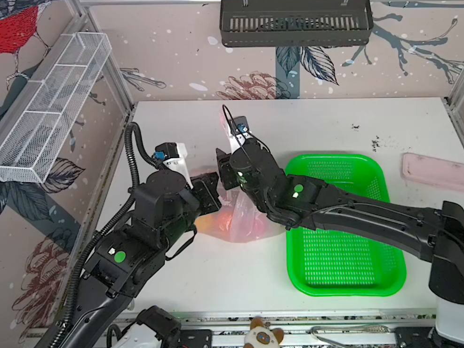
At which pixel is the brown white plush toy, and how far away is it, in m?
(262, 342), 0.726 m
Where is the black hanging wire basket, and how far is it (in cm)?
(240, 27), 96.3 cm
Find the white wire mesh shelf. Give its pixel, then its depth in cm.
(70, 75), 88.9 cm
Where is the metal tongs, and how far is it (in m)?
(377, 329), 0.771 m
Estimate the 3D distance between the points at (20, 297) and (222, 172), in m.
0.55
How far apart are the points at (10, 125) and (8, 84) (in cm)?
11.4
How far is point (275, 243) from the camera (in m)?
0.90
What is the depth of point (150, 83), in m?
1.24
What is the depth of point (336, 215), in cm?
52.8
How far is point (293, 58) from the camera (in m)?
1.17
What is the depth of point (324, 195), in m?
0.55
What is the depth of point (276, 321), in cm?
80.2
